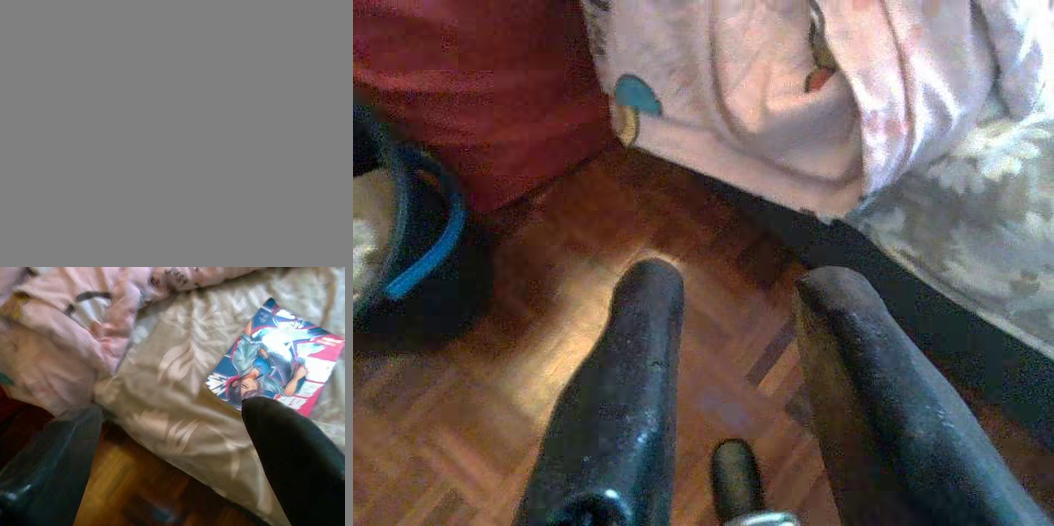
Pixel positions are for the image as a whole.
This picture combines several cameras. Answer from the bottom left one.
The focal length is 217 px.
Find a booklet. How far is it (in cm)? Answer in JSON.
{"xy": [280, 358], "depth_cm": 30.2}
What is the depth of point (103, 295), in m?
0.304
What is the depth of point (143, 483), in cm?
76.5
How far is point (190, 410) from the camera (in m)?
0.298
